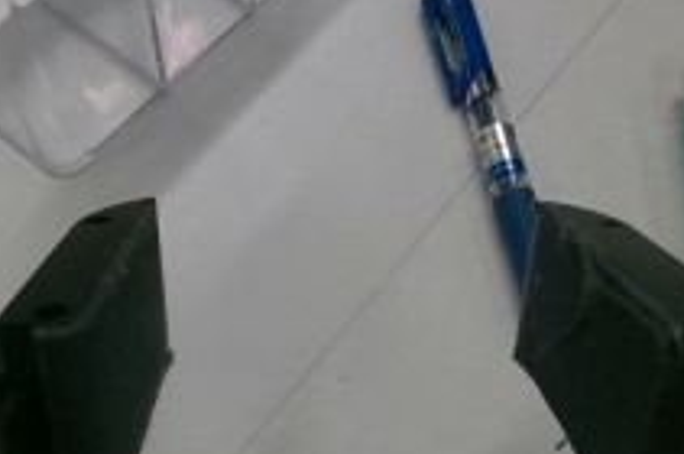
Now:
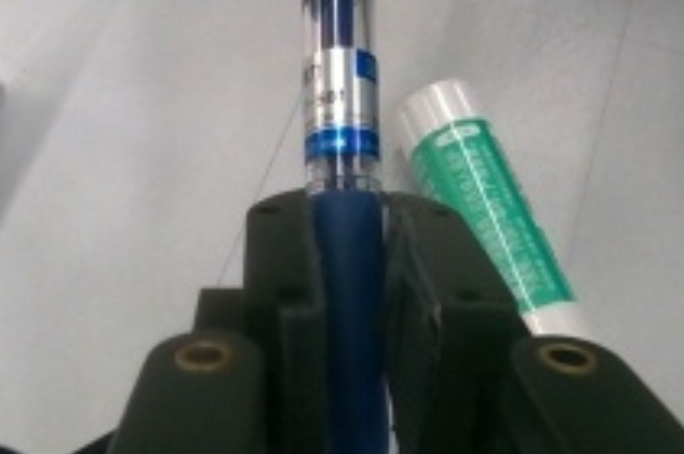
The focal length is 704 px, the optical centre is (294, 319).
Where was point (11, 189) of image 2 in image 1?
[314, 30]
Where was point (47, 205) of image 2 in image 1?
[342, 52]
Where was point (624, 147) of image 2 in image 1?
out of view
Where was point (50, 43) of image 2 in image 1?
out of view
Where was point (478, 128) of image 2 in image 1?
out of view
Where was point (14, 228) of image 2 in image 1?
[310, 62]
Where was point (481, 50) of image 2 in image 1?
out of view
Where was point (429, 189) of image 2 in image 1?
out of view
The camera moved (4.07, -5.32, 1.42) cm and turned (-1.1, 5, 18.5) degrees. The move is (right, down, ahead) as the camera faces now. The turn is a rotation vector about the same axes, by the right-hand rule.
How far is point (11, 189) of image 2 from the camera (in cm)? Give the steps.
In image 1: (314, 30)
Lens distortion: small
With the camera's turn undone = (314, 30) rotated by (1.1, -5, -18.5) degrees = (157, 31)
Disparity in y = 31 - 189 = -158 px
Pixels from centre = 31 - 319 = -288 px
Depth = (focal length * move down - pixels from centre * move ahead) / disparity = (704 * (-5.32) - (-288) * 1.42) / (-158) = (-3745.28 - (-408.96)) / (-158) = -3336.32 / (-158) = 21.1 cm
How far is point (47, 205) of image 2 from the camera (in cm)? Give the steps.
In image 1: (342, 52)
Lens distortion: small
With the camera's turn undone = (342, 52) rotated by (1.1, -5, -18.5) degrees = (191, 44)
Disparity in y = 44 - 205 = -161 px
Pixels from centre = 44 - 319 = -275 px
Depth = (focal length * move down - pixels from centre * move ahead) / disparity = (704 * (-5.32) - (-275) * 1.42) / (-161) = (-3745.28 - (-390.5)) / (-161) = -3354.78 / (-161) = 20.8 cm
